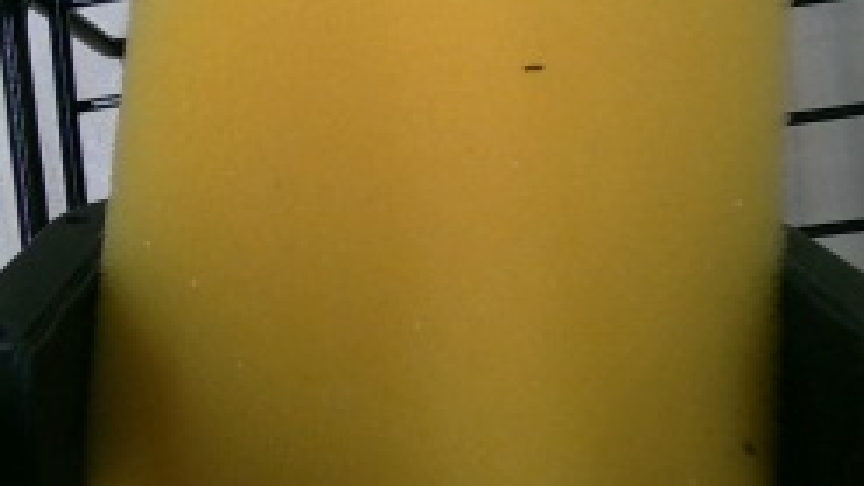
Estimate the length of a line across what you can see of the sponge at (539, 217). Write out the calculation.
Real size ≈ 6.8 cm
Edge pixels: (114, 201), (781, 227)
Size in pixels = sqrt((781 - 114)^2 + (227 - 201)^2) = 668 px
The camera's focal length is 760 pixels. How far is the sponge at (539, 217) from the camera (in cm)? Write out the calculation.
Depth = focal length * real size / size in pixels = 760 * 6.8 / 668 = 7.7 cm
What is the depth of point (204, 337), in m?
0.075
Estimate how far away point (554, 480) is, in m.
0.074
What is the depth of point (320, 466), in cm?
7.4
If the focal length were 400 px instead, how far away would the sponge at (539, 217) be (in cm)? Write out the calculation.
Depth = focal length * real size / size in pixels = 400 * 6.8 / 668 = 4.1 cm
